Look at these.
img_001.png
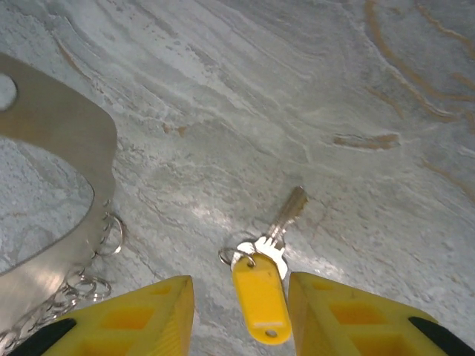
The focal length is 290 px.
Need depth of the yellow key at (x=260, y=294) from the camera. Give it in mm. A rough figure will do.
135 mm
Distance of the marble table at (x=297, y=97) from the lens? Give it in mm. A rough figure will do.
115 mm
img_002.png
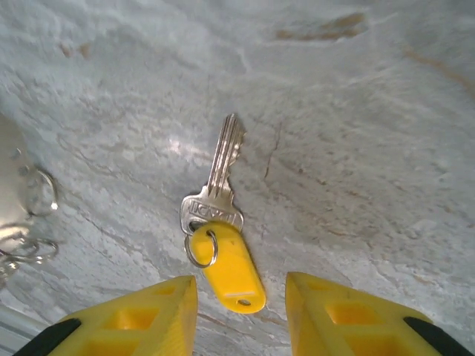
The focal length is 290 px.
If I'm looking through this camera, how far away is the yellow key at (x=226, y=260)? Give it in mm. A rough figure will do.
116 mm
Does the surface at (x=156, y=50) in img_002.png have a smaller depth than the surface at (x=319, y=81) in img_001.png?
yes
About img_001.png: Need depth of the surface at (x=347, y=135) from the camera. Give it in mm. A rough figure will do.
114 mm
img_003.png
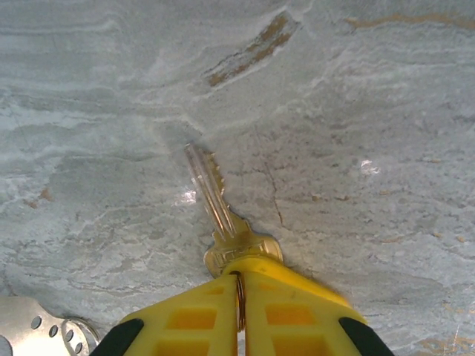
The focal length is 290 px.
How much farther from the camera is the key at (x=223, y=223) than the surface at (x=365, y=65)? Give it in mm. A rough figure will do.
23 mm
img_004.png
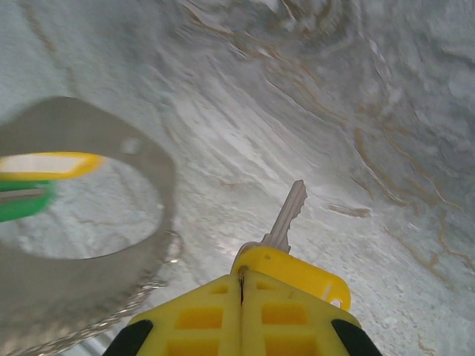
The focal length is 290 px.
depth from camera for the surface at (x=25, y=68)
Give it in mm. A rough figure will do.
258 mm
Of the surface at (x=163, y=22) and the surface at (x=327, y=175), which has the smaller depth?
the surface at (x=327, y=175)
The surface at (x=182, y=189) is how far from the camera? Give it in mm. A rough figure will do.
213 mm
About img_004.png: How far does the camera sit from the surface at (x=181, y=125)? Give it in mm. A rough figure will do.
211 mm
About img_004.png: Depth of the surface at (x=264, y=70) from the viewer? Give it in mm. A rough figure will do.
189 mm
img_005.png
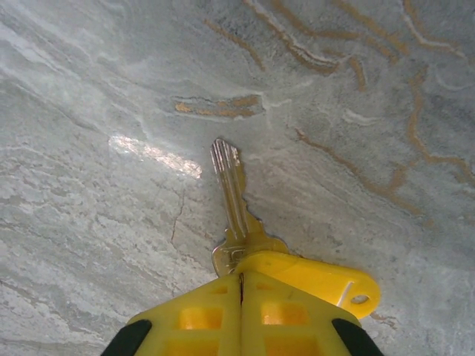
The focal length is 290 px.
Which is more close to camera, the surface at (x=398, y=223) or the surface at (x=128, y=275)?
the surface at (x=398, y=223)
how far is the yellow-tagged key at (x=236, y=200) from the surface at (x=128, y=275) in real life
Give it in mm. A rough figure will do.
54 mm
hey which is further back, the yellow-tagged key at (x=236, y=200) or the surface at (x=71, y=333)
the surface at (x=71, y=333)
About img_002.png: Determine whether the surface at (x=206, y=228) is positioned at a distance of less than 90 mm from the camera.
no
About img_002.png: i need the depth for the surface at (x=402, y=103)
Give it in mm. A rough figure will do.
81 mm
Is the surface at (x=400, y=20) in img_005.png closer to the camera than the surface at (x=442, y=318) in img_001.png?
yes
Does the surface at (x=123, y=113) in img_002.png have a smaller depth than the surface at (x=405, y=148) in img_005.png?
no
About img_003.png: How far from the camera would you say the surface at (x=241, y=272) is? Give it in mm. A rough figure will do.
90 mm
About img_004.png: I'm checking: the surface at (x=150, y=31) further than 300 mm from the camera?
no
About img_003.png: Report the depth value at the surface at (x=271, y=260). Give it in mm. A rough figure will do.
92 mm
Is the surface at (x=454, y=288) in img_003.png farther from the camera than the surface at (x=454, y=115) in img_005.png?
yes
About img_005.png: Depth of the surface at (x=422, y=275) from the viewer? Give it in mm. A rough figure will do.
91 mm
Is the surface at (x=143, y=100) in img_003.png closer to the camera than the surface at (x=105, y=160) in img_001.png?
yes
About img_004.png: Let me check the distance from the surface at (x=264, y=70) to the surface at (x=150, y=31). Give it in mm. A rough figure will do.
95 mm
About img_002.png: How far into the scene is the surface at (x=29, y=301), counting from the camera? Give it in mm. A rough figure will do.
173 mm
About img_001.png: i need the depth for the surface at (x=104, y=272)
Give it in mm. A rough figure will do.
158 mm
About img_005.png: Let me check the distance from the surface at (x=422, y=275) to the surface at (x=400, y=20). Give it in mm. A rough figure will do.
75 mm
